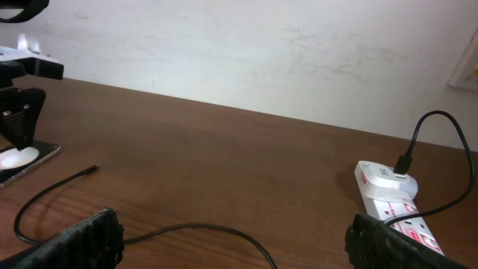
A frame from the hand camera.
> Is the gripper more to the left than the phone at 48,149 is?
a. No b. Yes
a
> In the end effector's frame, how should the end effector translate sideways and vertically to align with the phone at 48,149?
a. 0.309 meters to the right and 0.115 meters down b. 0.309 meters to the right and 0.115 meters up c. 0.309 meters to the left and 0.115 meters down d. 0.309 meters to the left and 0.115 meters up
c
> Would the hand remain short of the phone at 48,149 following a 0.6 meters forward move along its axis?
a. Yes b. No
b
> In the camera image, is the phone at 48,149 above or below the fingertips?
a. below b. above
b
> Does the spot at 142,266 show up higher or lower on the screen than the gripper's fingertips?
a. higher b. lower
b
